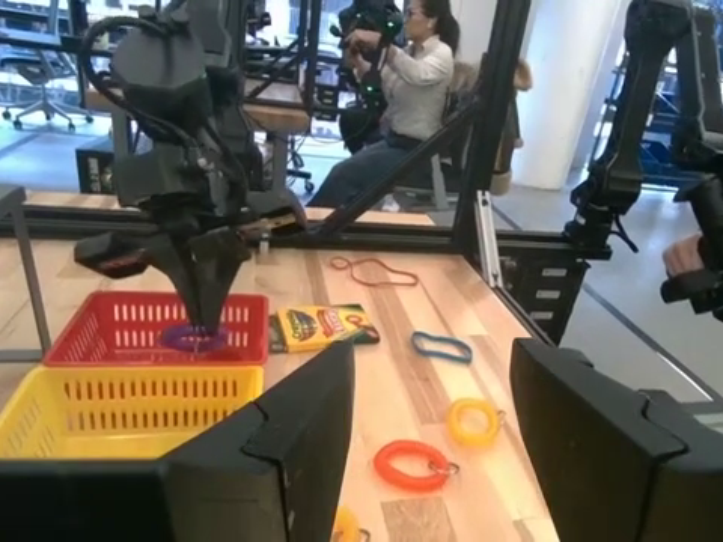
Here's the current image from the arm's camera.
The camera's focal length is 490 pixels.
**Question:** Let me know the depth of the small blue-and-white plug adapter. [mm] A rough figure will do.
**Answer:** I don't see any small blue-and-white plug adapter in this image.

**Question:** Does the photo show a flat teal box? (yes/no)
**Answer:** no

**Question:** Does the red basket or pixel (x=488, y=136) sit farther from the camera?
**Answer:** Pixel (x=488, y=136).

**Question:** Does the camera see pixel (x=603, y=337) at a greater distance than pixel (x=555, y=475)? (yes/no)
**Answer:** yes

